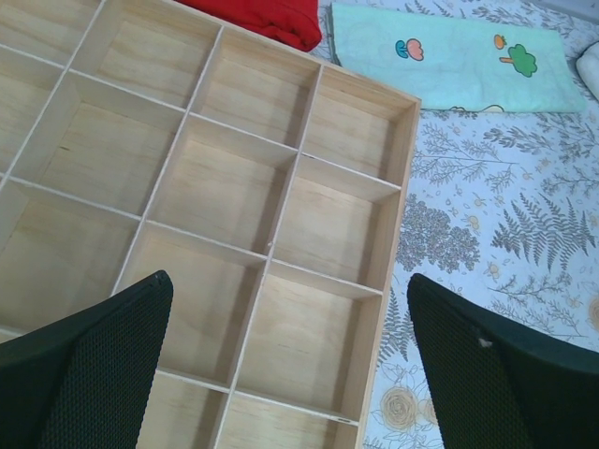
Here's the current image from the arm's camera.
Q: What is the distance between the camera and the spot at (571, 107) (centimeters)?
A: 56 cm
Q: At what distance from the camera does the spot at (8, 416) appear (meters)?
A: 0.06 m
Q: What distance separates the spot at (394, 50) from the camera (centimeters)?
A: 51 cm
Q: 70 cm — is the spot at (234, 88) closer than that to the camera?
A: yes
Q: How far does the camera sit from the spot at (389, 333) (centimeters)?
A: 41 cm
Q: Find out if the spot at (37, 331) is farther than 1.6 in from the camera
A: yes
